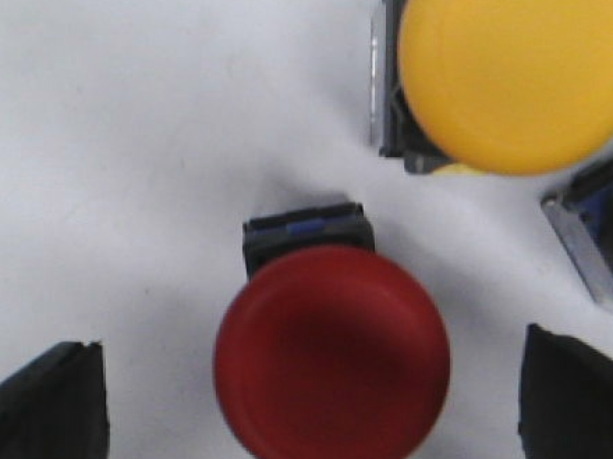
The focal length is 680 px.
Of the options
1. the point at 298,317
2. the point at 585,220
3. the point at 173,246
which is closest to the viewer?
the point at 298,317

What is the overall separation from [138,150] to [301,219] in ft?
0.155

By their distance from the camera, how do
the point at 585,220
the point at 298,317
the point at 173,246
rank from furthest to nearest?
the point at 173,246, the point at 585,220, the point at 298,317

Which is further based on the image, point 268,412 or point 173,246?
point 173,246

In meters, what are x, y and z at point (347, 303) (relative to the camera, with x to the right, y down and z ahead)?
(0.006, 0.012, 0.107)

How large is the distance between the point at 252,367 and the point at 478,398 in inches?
4.03

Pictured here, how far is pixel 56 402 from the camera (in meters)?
0.096

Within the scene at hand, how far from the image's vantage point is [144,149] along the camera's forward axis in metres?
0.177

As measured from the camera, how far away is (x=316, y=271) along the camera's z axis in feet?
0.351

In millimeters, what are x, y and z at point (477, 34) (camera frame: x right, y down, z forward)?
(26, -29, 102)

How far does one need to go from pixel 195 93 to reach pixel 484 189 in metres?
0.080

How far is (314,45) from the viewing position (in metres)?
0.174

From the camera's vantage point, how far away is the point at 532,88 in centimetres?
10.4

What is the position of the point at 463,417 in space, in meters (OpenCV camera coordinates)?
(0.044, 0.052, 0.190)

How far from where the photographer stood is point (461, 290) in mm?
185

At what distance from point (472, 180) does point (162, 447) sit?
0.364 ft

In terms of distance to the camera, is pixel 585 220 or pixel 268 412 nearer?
pixel 268 412

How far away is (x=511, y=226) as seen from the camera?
0.183 metres

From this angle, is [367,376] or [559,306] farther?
[559,306]

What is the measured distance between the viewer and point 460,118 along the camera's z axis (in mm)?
104

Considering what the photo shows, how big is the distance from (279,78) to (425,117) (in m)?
0.077

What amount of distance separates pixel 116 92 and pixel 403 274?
0.329 ft

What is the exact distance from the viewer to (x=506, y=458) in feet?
0.631
